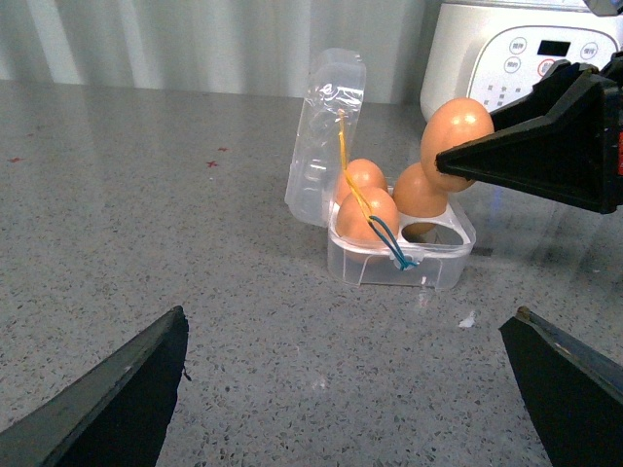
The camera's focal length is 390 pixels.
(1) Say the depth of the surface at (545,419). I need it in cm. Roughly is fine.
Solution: Depth: 9 cm.
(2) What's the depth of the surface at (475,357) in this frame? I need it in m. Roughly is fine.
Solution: It's about 0.22 m away.
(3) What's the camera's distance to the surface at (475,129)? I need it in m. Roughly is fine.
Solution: Maybe 0.23 m.
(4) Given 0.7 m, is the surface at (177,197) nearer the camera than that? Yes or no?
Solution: yes
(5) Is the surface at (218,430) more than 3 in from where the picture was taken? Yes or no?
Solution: yes
